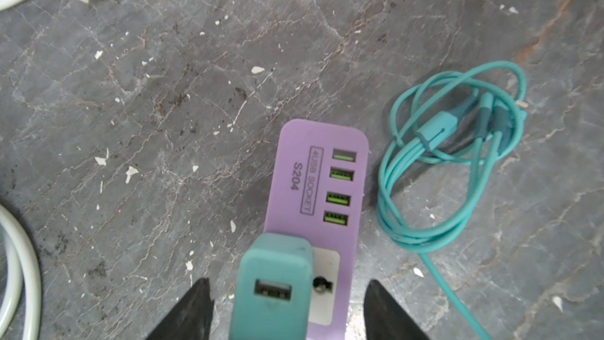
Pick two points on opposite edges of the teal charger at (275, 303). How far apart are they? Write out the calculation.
Actual span ≈ 2.3 cm
Edge pixels: (234, 298), (309, 307)
Span in the image = √((309 − 234)² + (307 − 298)²) = 76 px
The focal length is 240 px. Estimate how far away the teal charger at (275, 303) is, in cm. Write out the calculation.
Distance = focal length × actual span / span in the image = 240 × 2.3 / 76 = 7.3 cm
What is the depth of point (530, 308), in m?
0.14
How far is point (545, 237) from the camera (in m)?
0.14
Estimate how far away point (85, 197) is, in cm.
16.7
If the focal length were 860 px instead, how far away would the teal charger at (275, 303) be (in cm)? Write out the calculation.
Distance = focal length × actual span / span in the image = 860 × 2.3 / 76 = 26.0 cm
